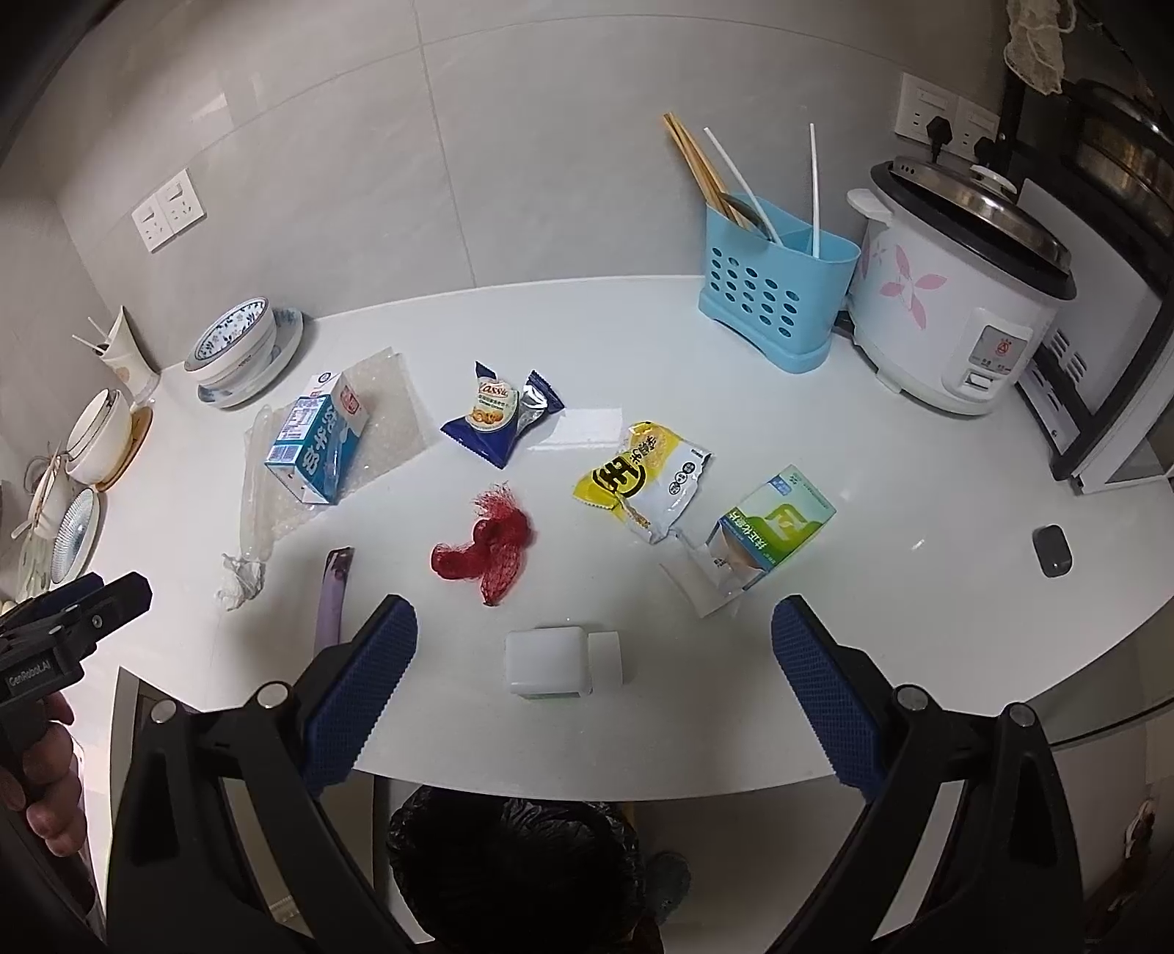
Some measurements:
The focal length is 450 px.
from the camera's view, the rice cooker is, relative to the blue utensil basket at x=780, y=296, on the right.
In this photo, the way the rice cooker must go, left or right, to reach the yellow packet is left.
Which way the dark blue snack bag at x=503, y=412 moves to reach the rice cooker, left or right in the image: right.
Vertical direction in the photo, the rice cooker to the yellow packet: down.
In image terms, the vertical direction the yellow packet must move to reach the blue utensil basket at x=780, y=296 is up.
